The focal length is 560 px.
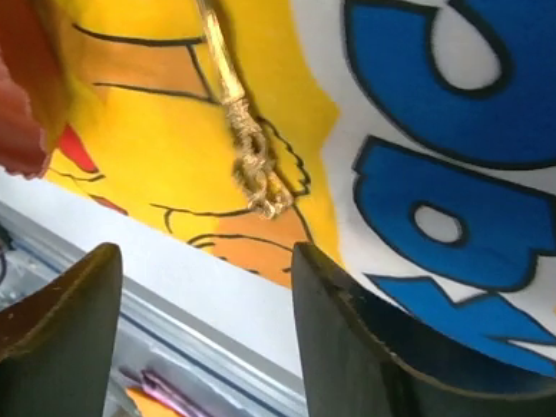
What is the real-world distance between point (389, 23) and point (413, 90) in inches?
0.55

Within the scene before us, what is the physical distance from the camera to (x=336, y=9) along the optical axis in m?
0.10

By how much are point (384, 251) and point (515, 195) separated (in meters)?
0.05

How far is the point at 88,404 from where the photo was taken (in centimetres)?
10.4

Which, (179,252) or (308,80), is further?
(179,252)

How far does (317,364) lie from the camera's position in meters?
0.12

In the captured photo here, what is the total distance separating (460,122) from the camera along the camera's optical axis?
0.10 metres

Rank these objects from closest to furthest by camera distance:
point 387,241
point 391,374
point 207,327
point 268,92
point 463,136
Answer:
point 391,374 < point 463,136 < point 268,92 < point 387,241 < point 207,327

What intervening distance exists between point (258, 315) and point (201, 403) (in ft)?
1.12

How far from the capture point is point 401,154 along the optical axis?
11.7 cm

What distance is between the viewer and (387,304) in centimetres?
10.4

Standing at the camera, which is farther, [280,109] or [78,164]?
[78,164]

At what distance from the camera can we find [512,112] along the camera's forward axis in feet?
0.31

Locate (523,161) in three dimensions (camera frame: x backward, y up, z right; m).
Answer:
(-0.101, 0.008, 0.042)

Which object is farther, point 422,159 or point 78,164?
point 78,164

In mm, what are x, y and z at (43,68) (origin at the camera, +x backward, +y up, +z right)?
(-151, 40, -66)

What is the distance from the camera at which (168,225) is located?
236mm

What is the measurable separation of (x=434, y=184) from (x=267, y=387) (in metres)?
0.28

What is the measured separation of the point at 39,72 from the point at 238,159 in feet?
0.20

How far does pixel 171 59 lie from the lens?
0.14 m

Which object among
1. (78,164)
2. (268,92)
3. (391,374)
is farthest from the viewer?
(78,164)

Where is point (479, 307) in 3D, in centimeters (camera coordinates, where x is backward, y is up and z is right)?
(-14.7, -2.4, 5.0)

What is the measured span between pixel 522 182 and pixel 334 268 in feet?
0.14
